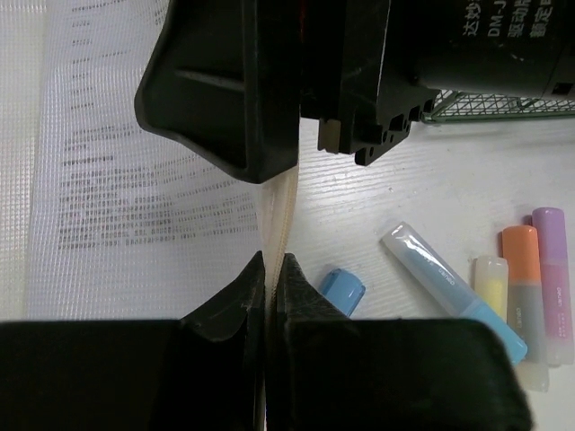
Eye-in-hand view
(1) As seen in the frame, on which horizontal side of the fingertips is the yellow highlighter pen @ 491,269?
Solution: Right.
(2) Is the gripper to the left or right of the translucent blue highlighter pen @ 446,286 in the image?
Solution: Left.
